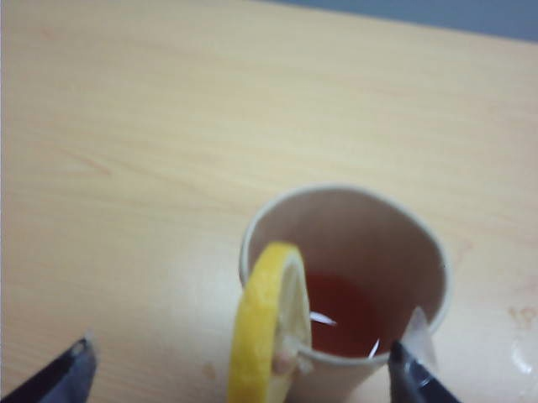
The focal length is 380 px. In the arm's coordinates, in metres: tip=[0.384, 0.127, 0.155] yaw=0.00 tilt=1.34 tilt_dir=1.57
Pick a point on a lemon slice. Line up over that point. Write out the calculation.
Lemon slice: at (266, 322)
Spot straight below the gripper: (238, 355)
Gap right in the image ~ 0.007 m
Gap up in the image ~ 0.004 m
Image right, in the arm's axes = (cos(yaw), sin(yaw)) = (cos(0.00), sin(0.00)) = (1.000, 0.000)
Image up, in the arm's axes = (-sin(yaw), cos(yaw)) = (0.000, 1.000)
Move = gap right * image right + gap up * image up = 0.007 * (1.000, 0.000) + 0.004 * (0.000, 1.000) = (0.007, 0.004) m
Goal = tip + move = (0.384, 0.127) + (0.007, 0.004) = (0.391, 0.131) m
Distance to move = sqrt(0.007**2 + 0.004**2) = 0.008 m
Lined up before moving (within 0.02 m)? 0.008 < 0.02, so yes
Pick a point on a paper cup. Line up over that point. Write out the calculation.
Paper cup: at (345, 274)
Spot straight below the gripper: (238, 355)
Gap right in the image ~ 0.044 m
Gap up in the image ~ 0.072 m
Image right, in the arm's axes = (cos(yaw), sin(yaw)) = (cos(0.00), sin(0.00)) = (1.000, 0.000)
Image up, in the arm's axes = (-sin(yaw), cos(yaw)) = (0.000, 1.000)
Move = gap right * image right + gap up * image up = 0.044 * (1.000, 0.000) + 0.072 * (0.000, 1.000) = (0.044, 0.072) m
Goal = tip + move = (0.384, 0.127) + (0.044, 0.072) = (0.428, 0.199) m
Distance to move = sqrt(0.044**2 + 0.072**2) = 0.084 m
Lined up before moving (within 0.02 m)? 0.084 >= 0.02, so no
